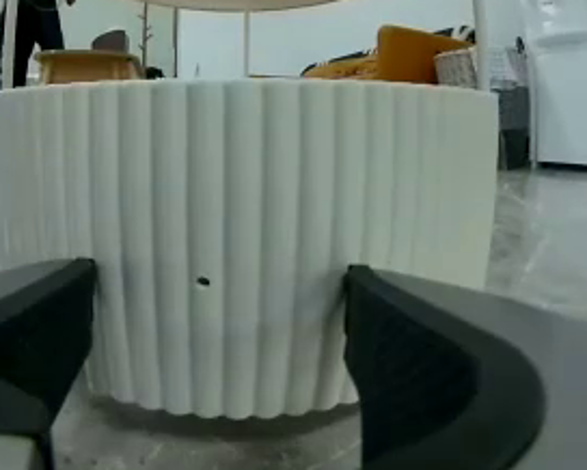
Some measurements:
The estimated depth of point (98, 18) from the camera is 94.2in.
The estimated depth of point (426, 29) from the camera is 64.0in.
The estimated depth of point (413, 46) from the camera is 46.0in.
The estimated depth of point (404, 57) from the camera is 46.1in.
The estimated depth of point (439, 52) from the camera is 48.6in.
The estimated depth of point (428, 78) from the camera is 48.9in.
